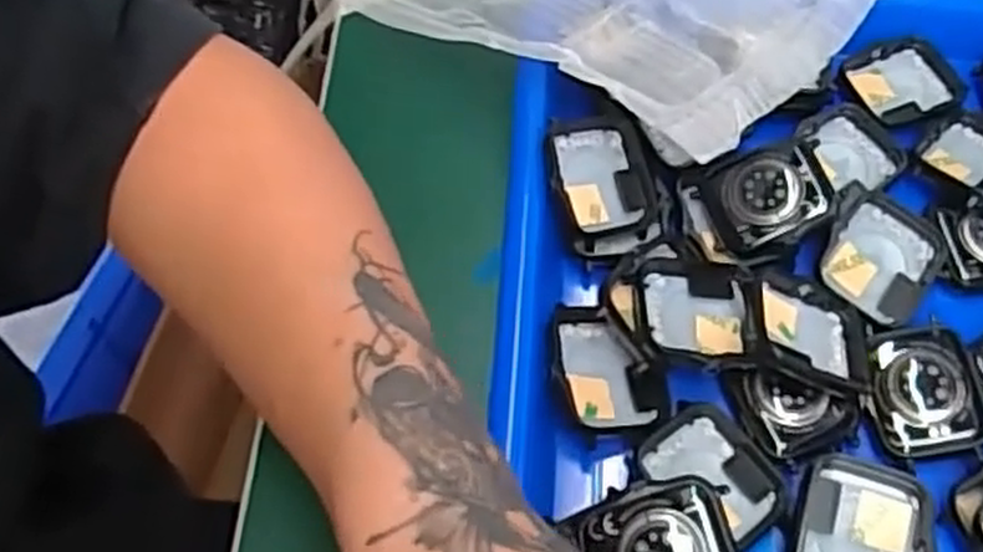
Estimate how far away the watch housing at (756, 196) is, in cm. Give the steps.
Edges: (713, 228), (824, 182)
Physical span ≈ 4.2 cm
Apparent span = √((824 − 713)² + (228 − 182)²) = 120 px
Focal length ≈ 950 px
Distance from the camera = focal length × physical span ÷ apparent span = 950 × 4.2 ÷ 120 = 33.2 cm
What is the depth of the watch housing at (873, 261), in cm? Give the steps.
Edges: (918, 216), (861, 316)
Physical span ≈ 4.1 cm
Apparent span = √((918 − 861)² + (316 − 216)²) = 115 px
Distance from the camera = focal length × physical span ÷ apparent span = 950 × 4.1 ÷ 115 = 33.9 cm
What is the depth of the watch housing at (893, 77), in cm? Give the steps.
Edges: (860, 105), (947, 62)
Physical span ≈ 4.0 cm
Apparent span = √((947 − 860)² + (105 − 62)²) = 97 px
Distance from the camera = focal length × physical span ÷ apparent span = 950 × 4.0 ÷ 97 = 39.2 cm
